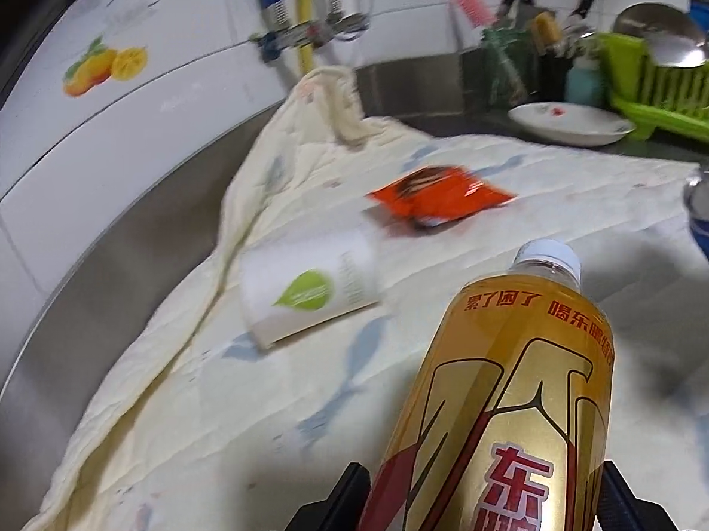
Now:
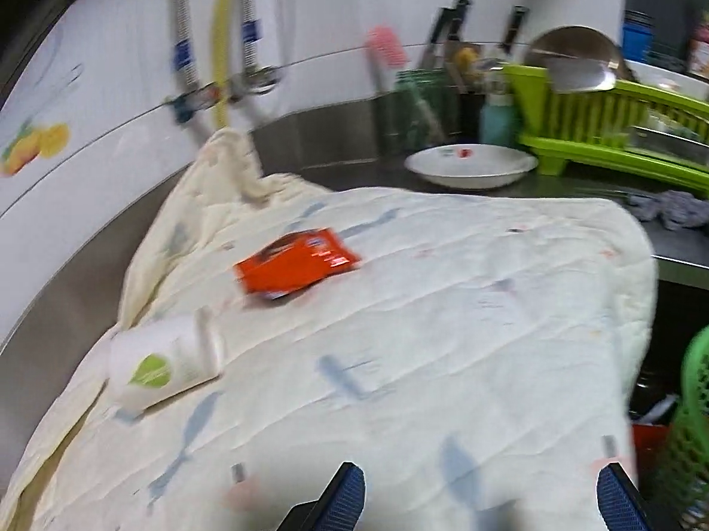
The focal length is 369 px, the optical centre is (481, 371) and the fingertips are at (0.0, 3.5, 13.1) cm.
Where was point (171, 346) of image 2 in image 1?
[337, 261]
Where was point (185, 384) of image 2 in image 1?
[341, 309]
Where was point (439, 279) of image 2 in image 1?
[594, 221]
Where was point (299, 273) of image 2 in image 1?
[456, 203]
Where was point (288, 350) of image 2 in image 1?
[460, 275]
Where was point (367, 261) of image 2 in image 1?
[516, 199]
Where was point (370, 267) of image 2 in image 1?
[520, 204]
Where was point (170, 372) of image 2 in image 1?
[330, 292]
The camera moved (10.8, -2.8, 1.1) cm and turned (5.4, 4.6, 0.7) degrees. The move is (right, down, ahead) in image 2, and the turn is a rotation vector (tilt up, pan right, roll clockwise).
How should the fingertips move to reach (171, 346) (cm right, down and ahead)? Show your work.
In image 1: (337, 261)
Lens distortion: too large to triangulate
Depth by eye ≈ 18.2 cm
Right of the camera ≈ -20.8 cm
Down from the camera ≈ -1.7 cm
Offset = (right, down, depth) − fingertips = (-20.8, -1.7, 18.2) − (0.0, 3.5, 13.1) = (-20.8, -5.2, 5.1) cm
Between the fingers? no
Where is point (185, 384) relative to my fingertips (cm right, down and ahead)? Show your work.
In image 1: (341, 309)
Lens distortion: too large to triangulate
Depth by eye ≈ 19.9 cm
Right of the camera ≈ -21.0 cm
Down from the camera ≈ 0.9 cm
Offset = (right, down, depth) − fingertips = (-21.0, 0.9, 19.9) − (0.0, 3.5, 13.1) = (-21.0, -2.6, 6.8) cm
Between the fingers? no
